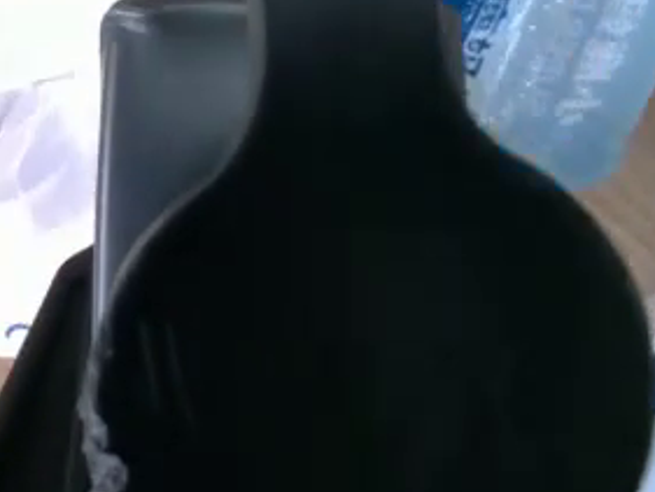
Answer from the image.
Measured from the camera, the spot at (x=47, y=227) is 21 centimetres away.
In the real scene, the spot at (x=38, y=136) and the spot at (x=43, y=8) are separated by 4 centimetres, point to point.
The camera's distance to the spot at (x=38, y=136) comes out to 22 centimetres.
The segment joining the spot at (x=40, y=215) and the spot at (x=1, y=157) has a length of 2 centimetres.
